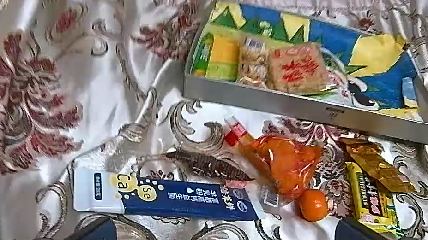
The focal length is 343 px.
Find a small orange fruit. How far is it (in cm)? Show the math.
Location: (313, 205)
Endpoints: (307, 189), (318, 221)
Size in pixels = sqrt((318 - 307)^2 + (221 - 189)^2) = 34 px
Physical size: about 3.4 cm
Distance from the camera = focal length * physical size / size in pixels = 343 * 3.4 / 34 = 34.3 cm
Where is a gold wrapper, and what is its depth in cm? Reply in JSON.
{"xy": [374, 161], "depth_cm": 38.5}
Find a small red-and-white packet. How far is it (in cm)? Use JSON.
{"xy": [236, 132], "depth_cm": 34.0}
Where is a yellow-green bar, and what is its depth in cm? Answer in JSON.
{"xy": [371, 200], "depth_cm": 34.8}
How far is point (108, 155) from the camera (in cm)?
28.7
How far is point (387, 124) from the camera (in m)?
0.41
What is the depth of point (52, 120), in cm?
30.6
